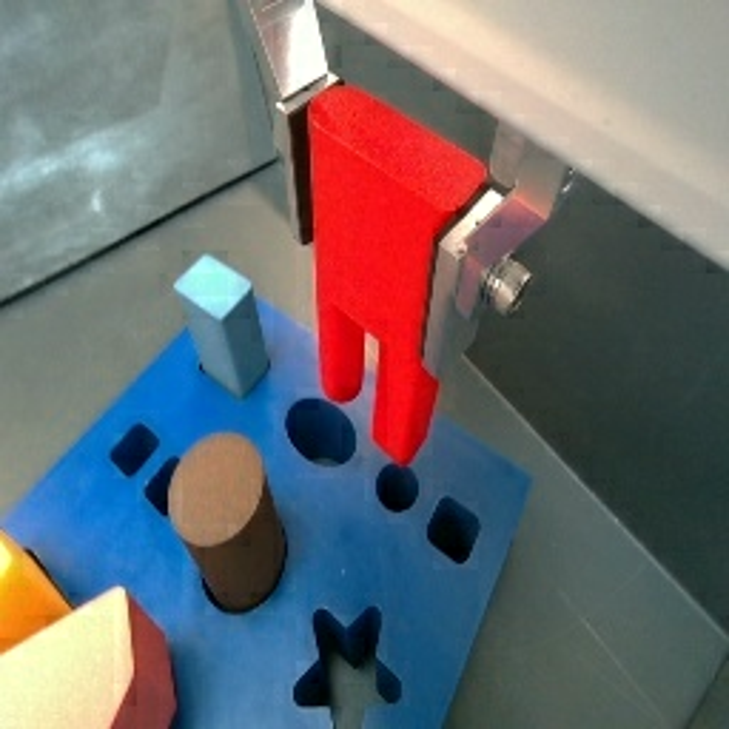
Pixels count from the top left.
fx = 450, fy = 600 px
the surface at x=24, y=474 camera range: 311mm
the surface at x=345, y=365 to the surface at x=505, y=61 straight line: 121mm
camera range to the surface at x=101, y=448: 258mm
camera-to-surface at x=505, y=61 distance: 74mm
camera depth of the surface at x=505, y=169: 103mm
